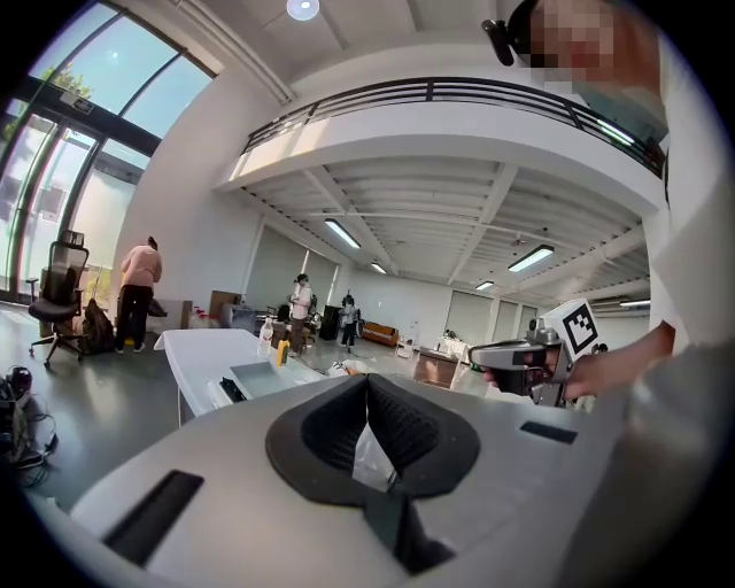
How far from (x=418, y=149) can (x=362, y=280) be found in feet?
14.910

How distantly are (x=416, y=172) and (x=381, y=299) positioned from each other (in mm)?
3998

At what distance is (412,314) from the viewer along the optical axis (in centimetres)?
504.7

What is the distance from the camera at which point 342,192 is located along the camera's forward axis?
2302 mm

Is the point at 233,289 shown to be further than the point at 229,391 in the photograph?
Yes

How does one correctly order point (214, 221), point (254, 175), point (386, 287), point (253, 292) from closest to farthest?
point (254, 175) → point (214, 221) → point (253, 292) → point (386, 287)

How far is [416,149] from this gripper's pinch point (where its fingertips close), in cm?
152.4

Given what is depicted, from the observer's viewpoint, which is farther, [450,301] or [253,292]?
[450,301]

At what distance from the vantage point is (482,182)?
1.415 m

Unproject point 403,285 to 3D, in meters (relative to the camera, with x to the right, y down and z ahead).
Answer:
(1.163, -0.139, 5.167)

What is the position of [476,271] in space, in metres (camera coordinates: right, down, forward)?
(2.905, -0.482, 4.089)

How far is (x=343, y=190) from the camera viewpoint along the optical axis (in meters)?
2.287

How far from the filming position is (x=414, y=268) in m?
4.912

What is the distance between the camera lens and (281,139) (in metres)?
1.512

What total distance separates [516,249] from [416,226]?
5.968 ft

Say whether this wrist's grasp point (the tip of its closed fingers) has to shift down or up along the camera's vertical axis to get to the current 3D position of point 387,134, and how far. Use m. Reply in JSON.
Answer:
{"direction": "up", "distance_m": 1.191}

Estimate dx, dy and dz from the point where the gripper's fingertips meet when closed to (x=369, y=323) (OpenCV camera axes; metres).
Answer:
(0.117, 1.000, 5.288)

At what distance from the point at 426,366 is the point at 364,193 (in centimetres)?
321.4

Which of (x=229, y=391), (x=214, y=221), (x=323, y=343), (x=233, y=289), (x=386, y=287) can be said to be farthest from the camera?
(x=386, y=287)

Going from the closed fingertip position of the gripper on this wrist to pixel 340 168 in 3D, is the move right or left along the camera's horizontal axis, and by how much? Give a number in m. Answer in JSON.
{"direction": "left", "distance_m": 0.304}

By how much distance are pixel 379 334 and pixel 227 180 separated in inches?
201.85

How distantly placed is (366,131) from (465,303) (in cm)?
500.8

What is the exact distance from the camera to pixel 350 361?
273.2 cm

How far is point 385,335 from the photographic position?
519.6 cm

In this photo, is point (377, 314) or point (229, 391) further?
point (377, 314)

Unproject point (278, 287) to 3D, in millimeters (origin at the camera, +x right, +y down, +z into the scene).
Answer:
(-2195, -57, 4127)

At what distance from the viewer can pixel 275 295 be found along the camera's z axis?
405.8cm
